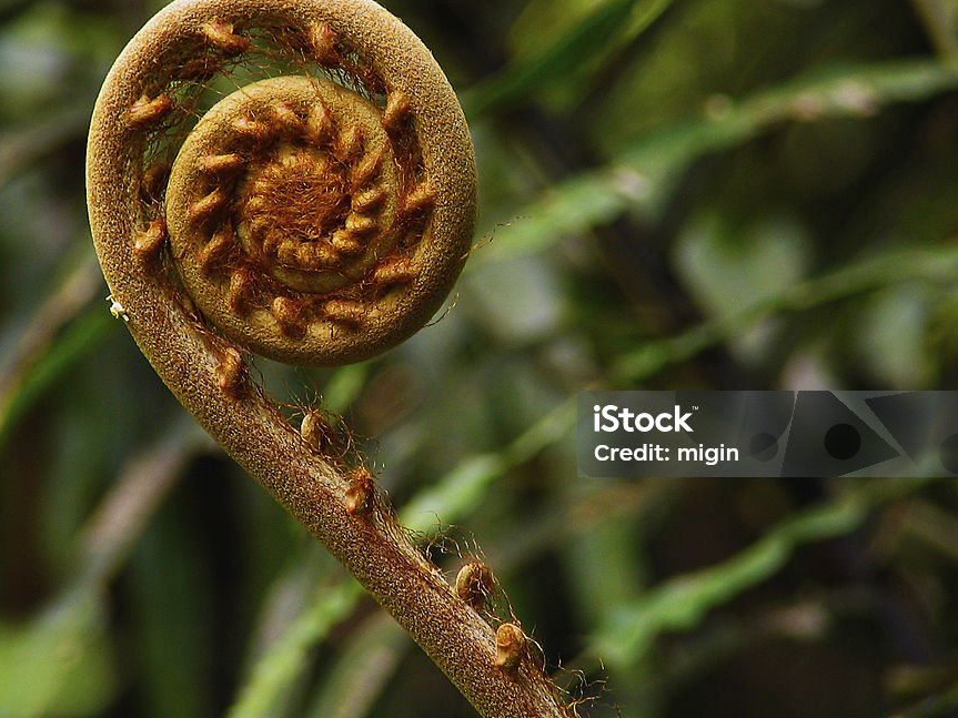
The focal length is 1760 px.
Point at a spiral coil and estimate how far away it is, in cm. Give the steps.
Position in the image: (293, 164)
Endpoints: (174, 4), (413, 332)
Apparent span = sqrt((413 - 174)^2 + (332 - 4)^2) = 406 px
Real span: about 5.2 cm
Depth = focal length * real span / apparent span = 1760 * 5.2 / 406 = 22.5 cm
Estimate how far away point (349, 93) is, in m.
0.230
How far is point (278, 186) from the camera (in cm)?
23.1
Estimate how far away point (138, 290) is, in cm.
22.1
